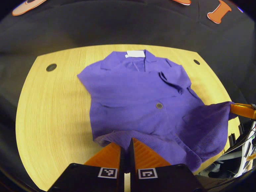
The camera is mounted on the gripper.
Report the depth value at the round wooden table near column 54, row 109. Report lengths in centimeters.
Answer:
30 centimeters
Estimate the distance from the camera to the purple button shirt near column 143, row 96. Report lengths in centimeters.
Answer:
37 centimeters
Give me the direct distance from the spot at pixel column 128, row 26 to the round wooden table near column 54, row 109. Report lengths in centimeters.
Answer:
51 centimeters
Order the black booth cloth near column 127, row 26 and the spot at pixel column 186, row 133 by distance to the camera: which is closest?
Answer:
The spot at pixel column 186, row 133
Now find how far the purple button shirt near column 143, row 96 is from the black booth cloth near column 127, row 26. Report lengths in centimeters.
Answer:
38 centimeters
